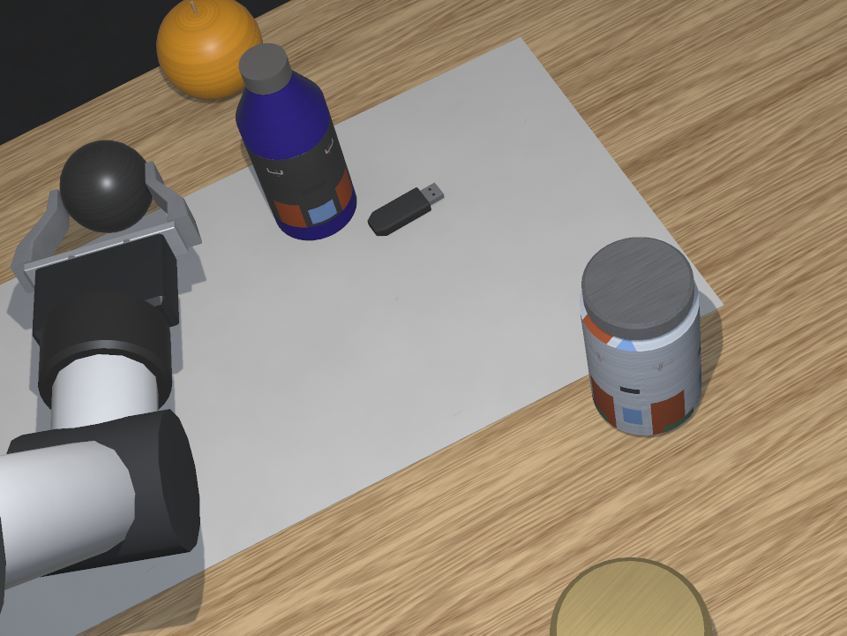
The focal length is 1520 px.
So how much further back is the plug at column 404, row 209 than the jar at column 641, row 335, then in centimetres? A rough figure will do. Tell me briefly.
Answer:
Close to 20 centimetres.
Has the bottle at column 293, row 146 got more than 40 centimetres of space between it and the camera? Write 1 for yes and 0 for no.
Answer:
1
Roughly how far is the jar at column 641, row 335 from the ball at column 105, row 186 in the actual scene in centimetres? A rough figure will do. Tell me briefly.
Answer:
approx 33 centimetres
